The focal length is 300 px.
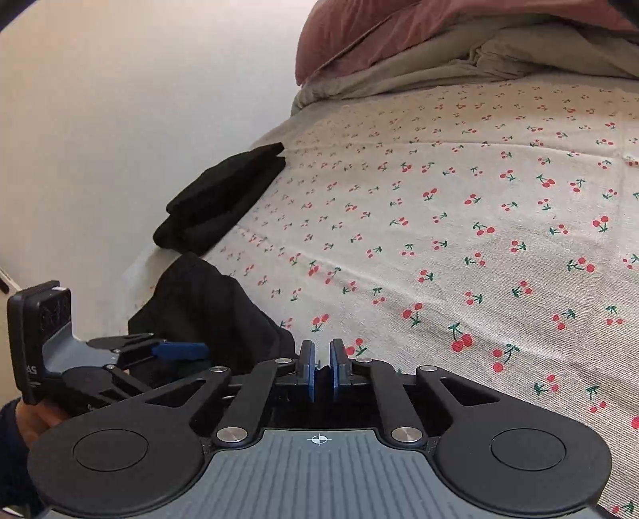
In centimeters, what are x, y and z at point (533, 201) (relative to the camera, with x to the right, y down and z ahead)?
(15.9, -5.8, 18.0)

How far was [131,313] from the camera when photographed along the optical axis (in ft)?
1.713

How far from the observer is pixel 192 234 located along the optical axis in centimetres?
45.4

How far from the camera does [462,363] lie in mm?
146

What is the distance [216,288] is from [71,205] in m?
1.304

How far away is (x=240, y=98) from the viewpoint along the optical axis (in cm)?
128.0

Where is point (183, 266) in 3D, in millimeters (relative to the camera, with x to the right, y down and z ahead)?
(-188, -16, 378)

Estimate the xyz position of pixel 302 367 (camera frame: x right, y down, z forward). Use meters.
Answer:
(-0.007, 0.031, 0.100)

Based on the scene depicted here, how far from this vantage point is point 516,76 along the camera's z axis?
12.10 inches

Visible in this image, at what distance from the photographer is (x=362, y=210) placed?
0.304 metres

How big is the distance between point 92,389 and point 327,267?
0.216 metres

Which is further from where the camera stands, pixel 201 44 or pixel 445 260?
pixel 201 44

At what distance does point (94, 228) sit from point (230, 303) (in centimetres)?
130.4

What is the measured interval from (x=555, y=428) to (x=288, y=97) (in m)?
1.715

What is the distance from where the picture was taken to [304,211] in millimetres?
375

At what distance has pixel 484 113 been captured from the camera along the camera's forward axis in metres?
0.291

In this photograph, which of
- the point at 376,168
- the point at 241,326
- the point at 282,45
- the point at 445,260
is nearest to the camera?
the point at 445,260

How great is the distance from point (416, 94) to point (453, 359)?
47.1 centimetres

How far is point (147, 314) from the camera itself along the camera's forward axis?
0.365 meters

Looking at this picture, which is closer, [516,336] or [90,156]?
[516,336]

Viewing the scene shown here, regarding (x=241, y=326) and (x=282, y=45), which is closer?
(x=241, y=326)

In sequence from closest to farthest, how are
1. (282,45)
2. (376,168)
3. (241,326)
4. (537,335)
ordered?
1. (537,335)
2. (241,326)
3. (376,168)
4. (282,45)

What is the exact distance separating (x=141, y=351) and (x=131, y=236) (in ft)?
4.102
